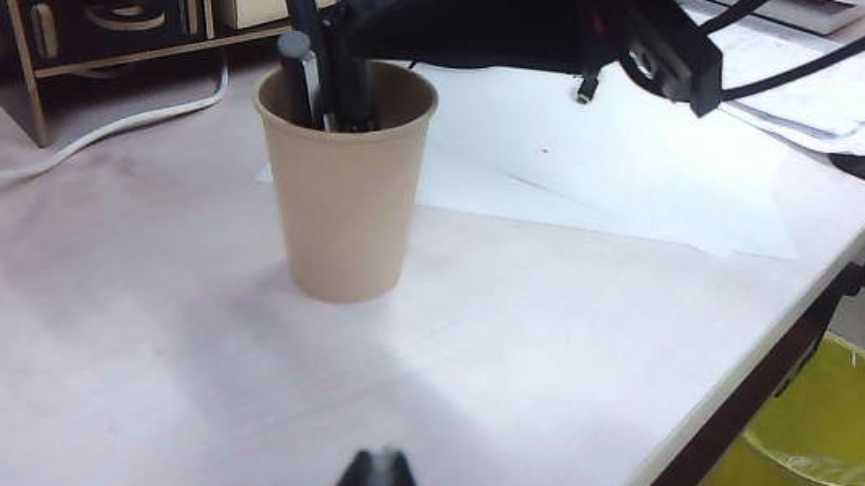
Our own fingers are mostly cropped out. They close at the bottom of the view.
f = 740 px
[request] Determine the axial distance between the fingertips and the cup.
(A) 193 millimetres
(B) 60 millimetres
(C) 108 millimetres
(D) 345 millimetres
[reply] (A) 193 millimetres
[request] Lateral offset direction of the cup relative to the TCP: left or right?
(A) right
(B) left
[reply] (B) left
